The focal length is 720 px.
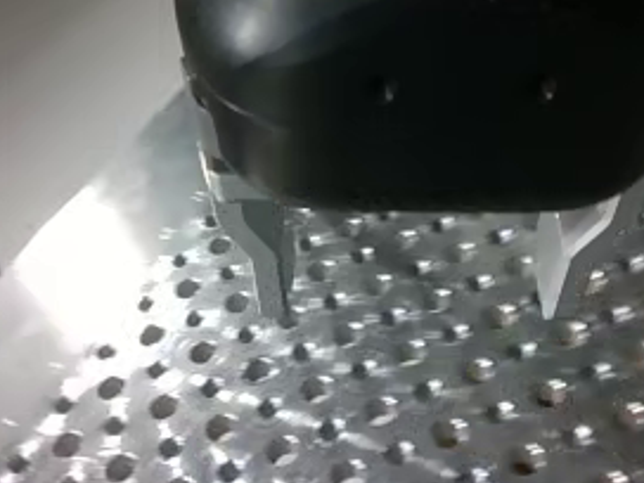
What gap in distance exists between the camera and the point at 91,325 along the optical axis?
0.782 ft

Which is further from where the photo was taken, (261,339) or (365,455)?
(261,339)

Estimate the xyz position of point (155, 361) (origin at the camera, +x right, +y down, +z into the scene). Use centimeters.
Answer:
(-5.1, 3.7, 22.2)

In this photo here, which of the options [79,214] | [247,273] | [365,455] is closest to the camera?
[365,455]

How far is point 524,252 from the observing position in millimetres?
220

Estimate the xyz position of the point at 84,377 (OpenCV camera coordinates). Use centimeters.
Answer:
(-7.2, 4.2, 22.4)

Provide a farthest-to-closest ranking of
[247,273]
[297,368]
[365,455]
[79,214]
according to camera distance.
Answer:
1. [79,214]
2. [247,273]
3. [297,368]
4. [365,455]

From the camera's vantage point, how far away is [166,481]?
7.63 inches

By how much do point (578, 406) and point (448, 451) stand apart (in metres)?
0.036

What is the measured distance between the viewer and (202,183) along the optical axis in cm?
27.6

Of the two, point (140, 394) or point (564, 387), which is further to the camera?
point (140, 394)

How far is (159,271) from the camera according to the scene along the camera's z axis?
249 mm

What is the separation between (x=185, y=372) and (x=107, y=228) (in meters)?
0.078

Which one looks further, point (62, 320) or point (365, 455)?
point (62, 320)

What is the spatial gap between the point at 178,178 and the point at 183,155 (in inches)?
0.56

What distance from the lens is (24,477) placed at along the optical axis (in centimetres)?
20.4

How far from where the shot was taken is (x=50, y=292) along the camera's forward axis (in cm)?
25.3

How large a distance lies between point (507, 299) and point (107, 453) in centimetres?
12.2

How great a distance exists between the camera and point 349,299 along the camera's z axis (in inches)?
8.77

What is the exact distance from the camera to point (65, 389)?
0.730ft

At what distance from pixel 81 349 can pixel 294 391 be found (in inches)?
2.92

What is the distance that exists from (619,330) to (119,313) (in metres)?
0.155

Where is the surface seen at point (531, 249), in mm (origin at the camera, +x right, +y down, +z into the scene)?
(65, 3, 221)
